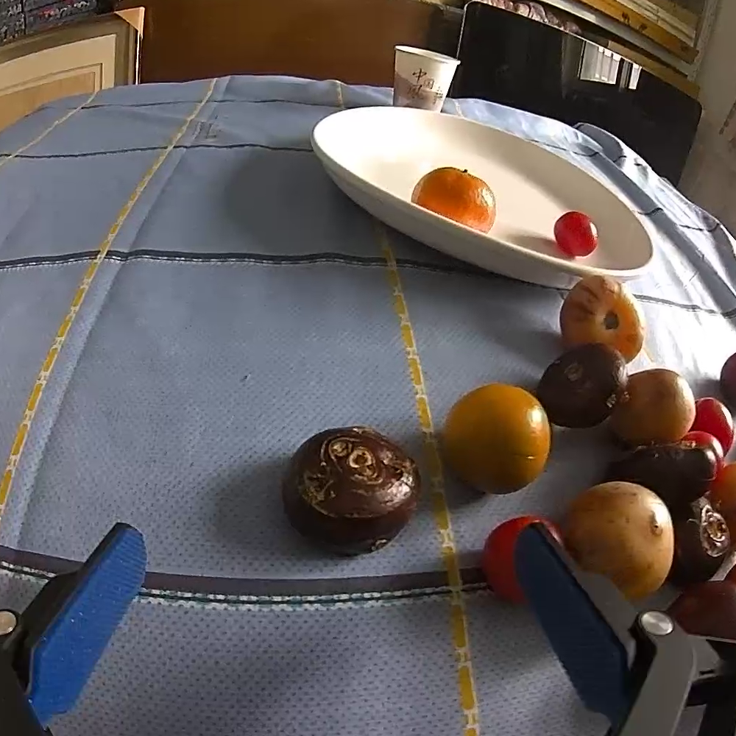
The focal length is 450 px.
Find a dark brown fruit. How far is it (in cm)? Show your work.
Pixel: (352, 489)
Endpoints: (293, 456), (407, 522)
Apparent span = sqrt((407 - 293)^2 + (522 - 456)^2) = 132 px
Real span: about 4.0 cm
Distance from the camera = focal length * real span / apparent span = 450 * 4.0 / 132 = 13.6 cm
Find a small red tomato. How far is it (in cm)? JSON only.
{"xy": [576, 232], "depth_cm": 24.6}
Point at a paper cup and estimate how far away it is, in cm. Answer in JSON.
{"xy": [424, 78], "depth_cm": 38.3}
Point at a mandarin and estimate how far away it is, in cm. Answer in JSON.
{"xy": [455, 198], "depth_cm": 21.1}
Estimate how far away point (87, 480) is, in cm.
14.1
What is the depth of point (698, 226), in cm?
40.1
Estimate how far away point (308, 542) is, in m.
0.139
